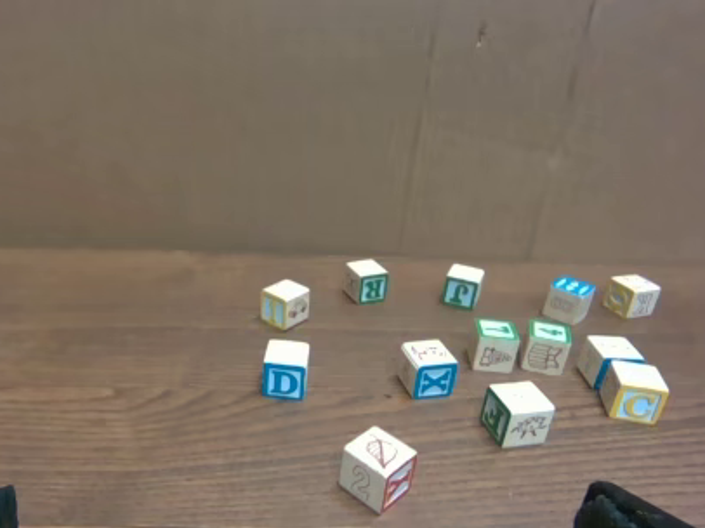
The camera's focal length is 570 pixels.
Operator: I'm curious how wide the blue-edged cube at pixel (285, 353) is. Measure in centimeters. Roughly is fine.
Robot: 3 cm
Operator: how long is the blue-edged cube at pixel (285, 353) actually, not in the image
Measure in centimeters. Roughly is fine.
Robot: 4 cm
